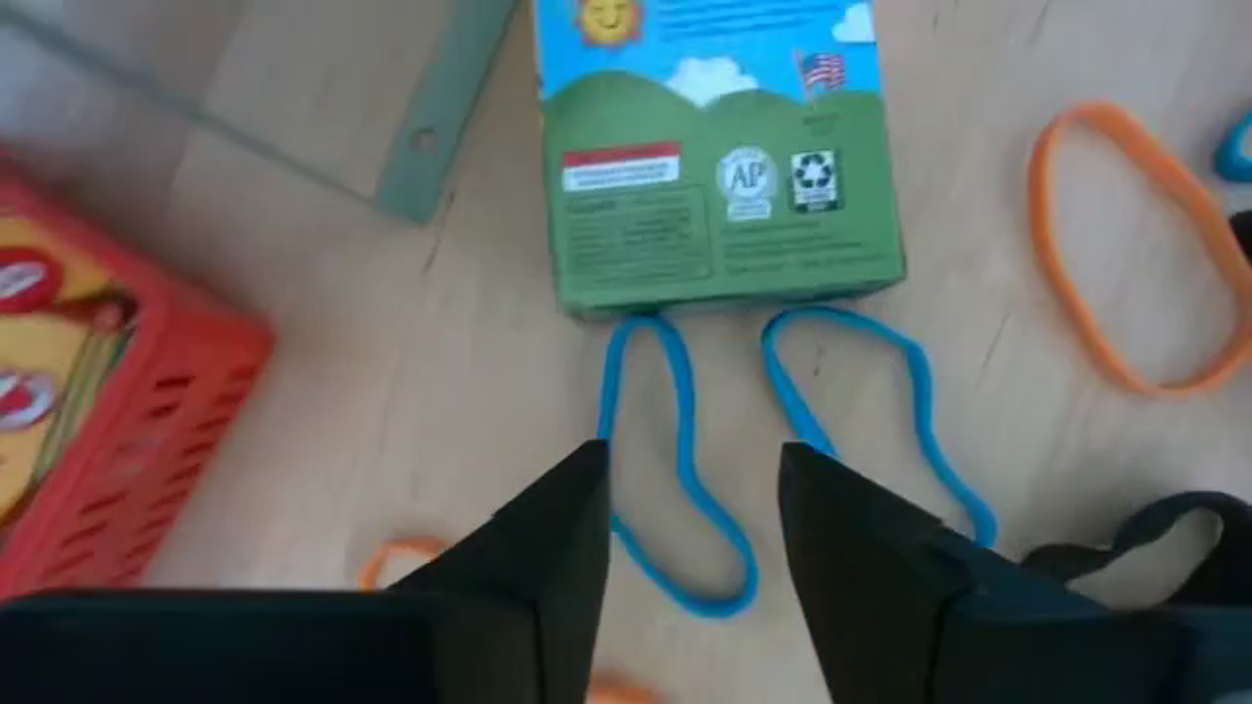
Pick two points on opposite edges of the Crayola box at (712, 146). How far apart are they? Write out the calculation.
Real size ≈ 7.1 cm
Edge pixels: (547, 156), (885, 136)
Apparent size = √((885 − 547)² + (156 − 136)²) = 339 px
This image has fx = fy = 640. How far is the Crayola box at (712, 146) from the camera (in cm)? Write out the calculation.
Depth = focal length × real size ÷ apparent size = 640 × 7.1 ÷ 339 = 13.4 cm
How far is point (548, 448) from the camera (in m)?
0.159
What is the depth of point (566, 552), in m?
0.068
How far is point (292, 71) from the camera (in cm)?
16.8
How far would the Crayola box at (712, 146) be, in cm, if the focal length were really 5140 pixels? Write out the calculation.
Depth = focal length × real size ÷ apparent size = 5140 × 7.1 ÷ 339 = 107.7 cm
